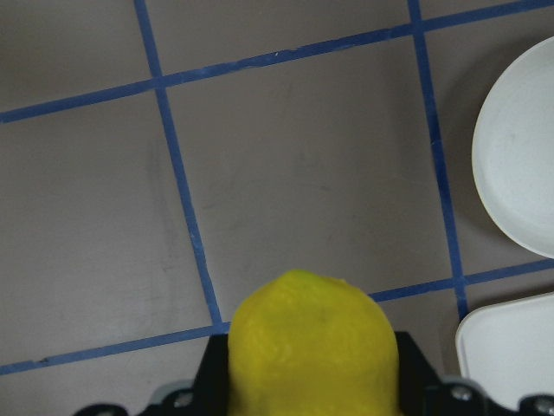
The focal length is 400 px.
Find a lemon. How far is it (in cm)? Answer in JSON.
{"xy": [314, 351], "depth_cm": 12.0}
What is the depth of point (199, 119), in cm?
37.0
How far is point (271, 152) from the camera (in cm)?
37.4
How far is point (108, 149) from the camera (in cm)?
37.5
